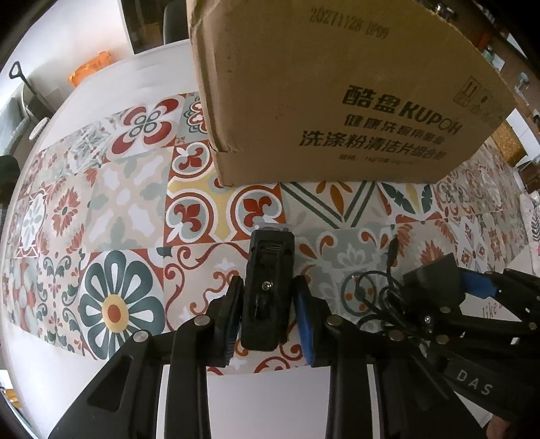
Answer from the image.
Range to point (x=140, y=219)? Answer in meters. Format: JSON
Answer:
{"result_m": 0.145}
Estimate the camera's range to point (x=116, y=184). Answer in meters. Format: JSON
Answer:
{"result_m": 0.155}
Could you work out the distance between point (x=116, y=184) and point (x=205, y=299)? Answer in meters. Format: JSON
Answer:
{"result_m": 0.139}
